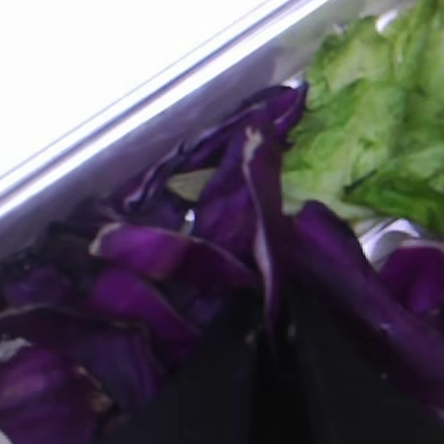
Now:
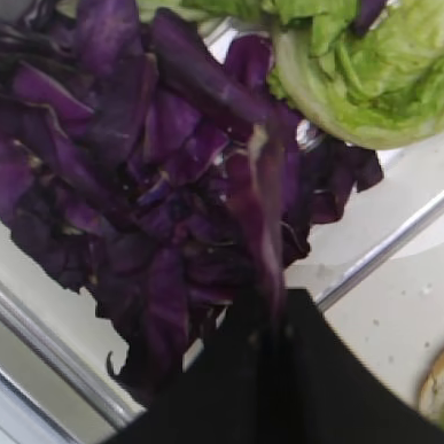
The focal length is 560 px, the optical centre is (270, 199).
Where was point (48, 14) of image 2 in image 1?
[157, 195]
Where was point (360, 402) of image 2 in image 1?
on the gripper
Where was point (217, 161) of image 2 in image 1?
hidden
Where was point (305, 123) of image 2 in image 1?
out of view
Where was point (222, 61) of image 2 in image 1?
[378, 271]
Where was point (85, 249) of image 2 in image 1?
out of view
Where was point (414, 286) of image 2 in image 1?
out of view
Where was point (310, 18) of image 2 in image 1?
out of view
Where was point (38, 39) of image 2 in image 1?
[140, 231]
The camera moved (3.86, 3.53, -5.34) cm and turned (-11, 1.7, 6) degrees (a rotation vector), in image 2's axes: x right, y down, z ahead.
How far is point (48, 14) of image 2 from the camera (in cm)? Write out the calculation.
Same point in image 1: (157, 195)
Lens distortion: small
Without the rotation = (157, 195) rotated by (11, -1.7, -6) degrees = (132, 99)
Parallax in y = 99 - 14 = 85 px
Pixels from centre = 99 - 199 = -100 px
Depth = (focal length * move down - pixels from centre * move ahead) / parallax = (560 * 3.53 - (-100) * (-5.34)) / 85 = (1976.8 - 534) / 85 = 1442.8 / 85 = 17.0 cm
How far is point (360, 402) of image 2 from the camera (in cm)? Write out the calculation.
Same point in image 1: it moves with the camera, so can't triangulate
Depth by eye: about 7.4 cm
